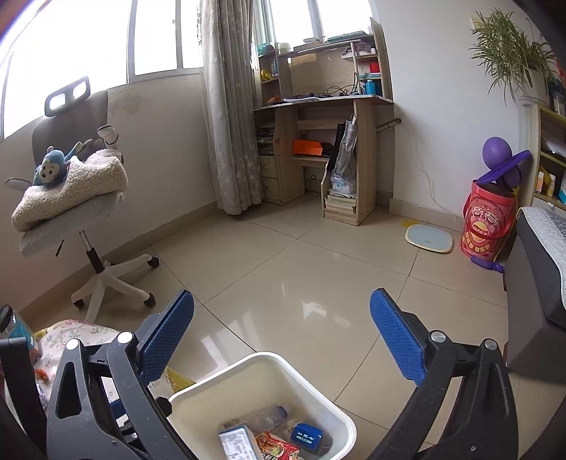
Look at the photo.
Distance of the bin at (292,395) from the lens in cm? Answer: 32.8 centimeters
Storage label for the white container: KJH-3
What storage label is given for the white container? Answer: The white container's storage label is KJH-3.
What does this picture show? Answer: A robot's black gripper is above a white container holding a few items, in a tiled room with a desk, an office chair and a curtain by the windows.
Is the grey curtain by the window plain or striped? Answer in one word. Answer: Plain
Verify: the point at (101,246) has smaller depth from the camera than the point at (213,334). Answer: nope
